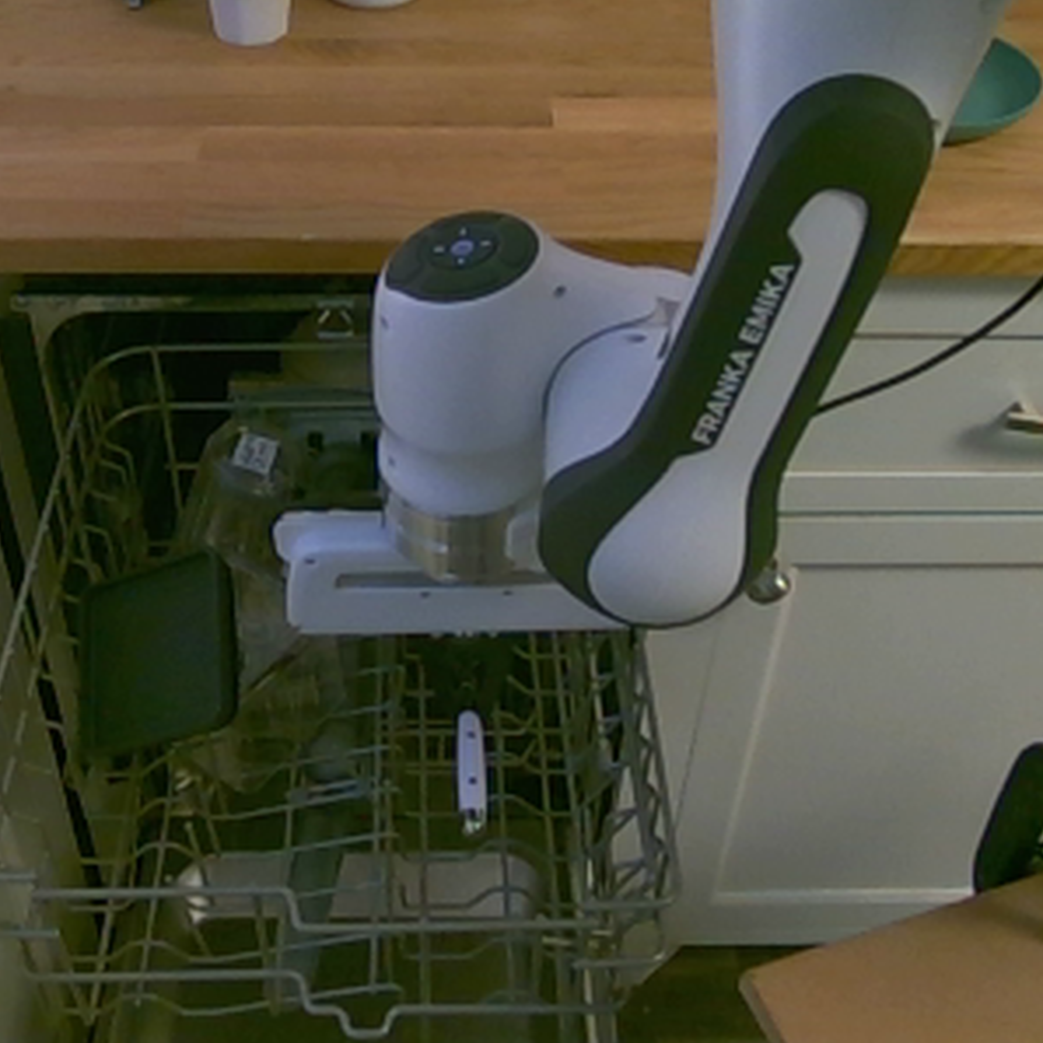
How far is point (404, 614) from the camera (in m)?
0.763
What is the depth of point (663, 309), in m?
0.633
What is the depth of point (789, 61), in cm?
49.4
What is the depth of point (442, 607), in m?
0.758
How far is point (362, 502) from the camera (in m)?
0.729
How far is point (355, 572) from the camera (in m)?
0.746
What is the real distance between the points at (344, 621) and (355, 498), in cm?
8.1
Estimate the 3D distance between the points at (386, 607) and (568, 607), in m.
0.099
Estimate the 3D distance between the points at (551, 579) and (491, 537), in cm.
7.4
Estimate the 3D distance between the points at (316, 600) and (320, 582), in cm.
1.5
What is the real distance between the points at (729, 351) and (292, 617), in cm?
33.5
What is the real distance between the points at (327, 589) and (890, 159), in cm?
38.7
